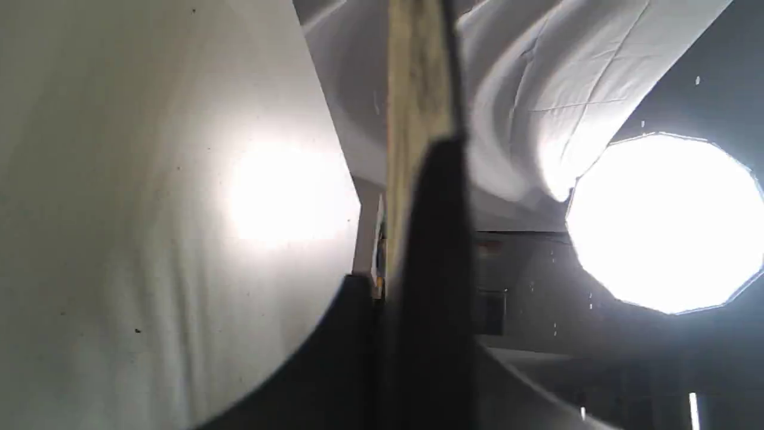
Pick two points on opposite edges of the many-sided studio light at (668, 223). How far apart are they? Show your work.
Actual size ≈ 86.6 cm
Edges: (645, 306), (693, 139)
Apparent size = √((693 − 645)² + (306 − 139)²) = 174 px
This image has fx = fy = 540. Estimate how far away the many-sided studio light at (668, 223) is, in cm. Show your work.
Distance from the camera = focal length × actual size ÷ apparent size = 540 × 86.6 ÷ 174 = 268.8 cm
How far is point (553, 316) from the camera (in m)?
5.899
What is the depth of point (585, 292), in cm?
543.1
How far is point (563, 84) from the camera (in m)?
1.940
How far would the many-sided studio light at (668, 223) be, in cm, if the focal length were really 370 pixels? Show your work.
Distance from the camera = focal length × actual size ÷ apparent size = 370 × 86.6 ÷ 174 = 184.1 cm
